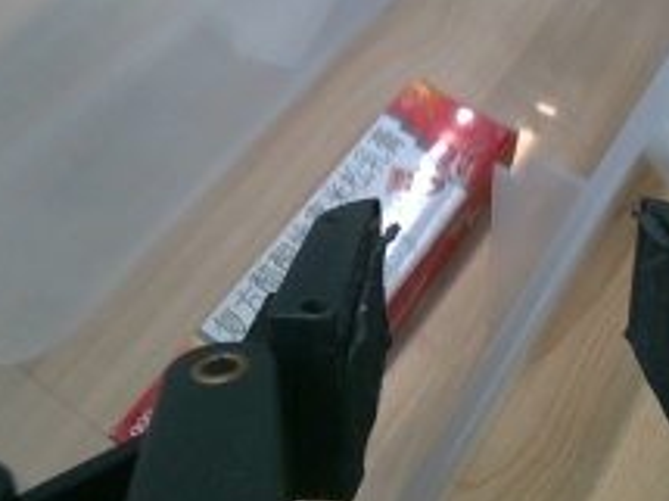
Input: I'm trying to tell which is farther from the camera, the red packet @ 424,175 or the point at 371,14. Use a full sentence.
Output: Of the red packet @ 424,175 and the point at 371,14, the one with the larger depth is the point at 371,14.
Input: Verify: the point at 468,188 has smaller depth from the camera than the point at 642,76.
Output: yes
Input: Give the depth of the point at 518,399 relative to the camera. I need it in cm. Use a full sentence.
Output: The distance from the camera to the point at 518,399 is 20.1cm.
